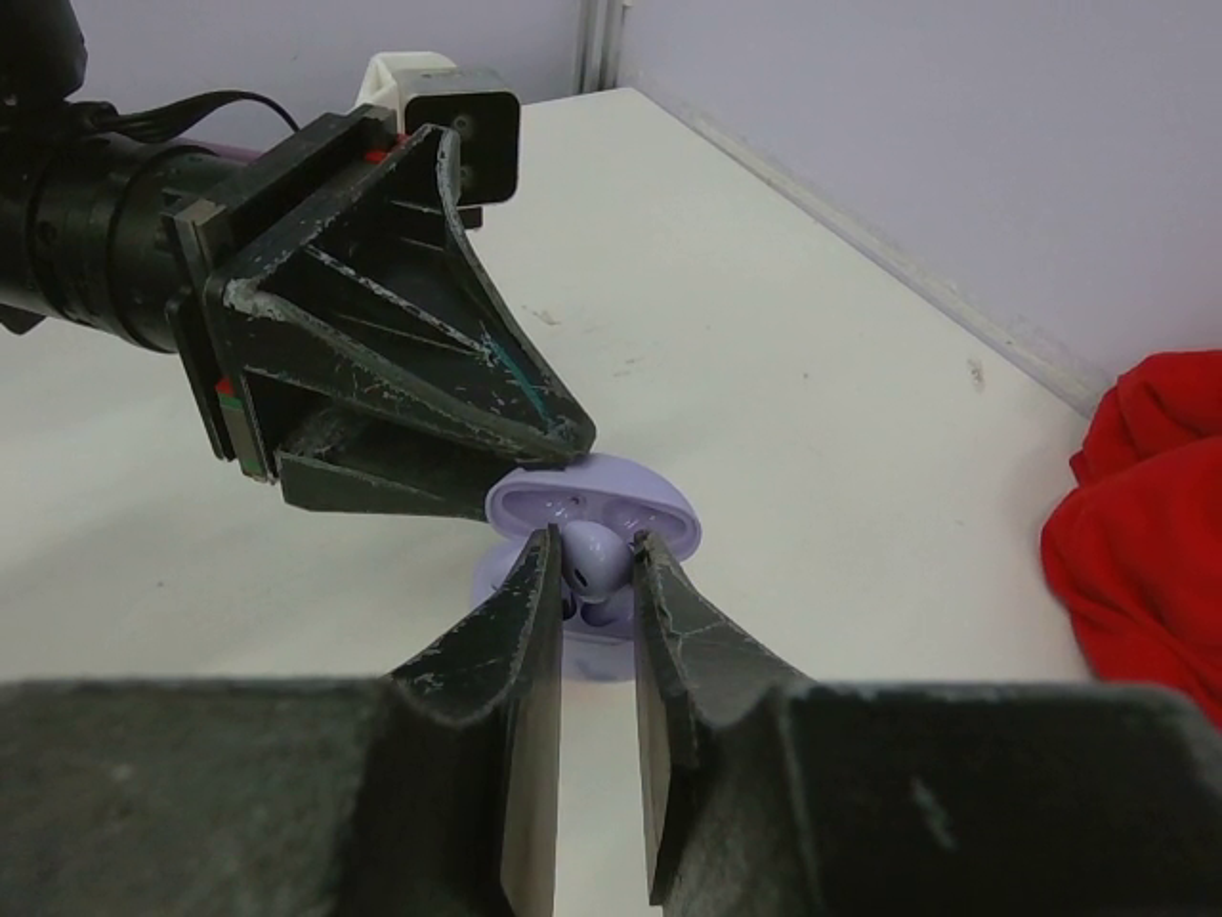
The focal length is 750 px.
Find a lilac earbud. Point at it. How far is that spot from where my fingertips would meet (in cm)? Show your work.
Where the fingertips would meet: pixel (601, 545), depth ~ 14.9 cm
Lilac earbud: pixel (596, 554), depth ~ 15.5 cm
Ahead = object depth - fingertip depth = 15.5 - 14.9 = 0.6 cm
Right of the fingertips ~ -0.1 cm
Down from the fingertips ~ 0.3 cm
Distance = sqrt(ahead**2 + right**2 + down**2) = sqrt(0.6**2 + (-0.1)**2 + 0.3**2) = 0.7 cm
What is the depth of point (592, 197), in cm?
58.3
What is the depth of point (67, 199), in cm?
18.6
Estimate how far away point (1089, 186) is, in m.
0.436
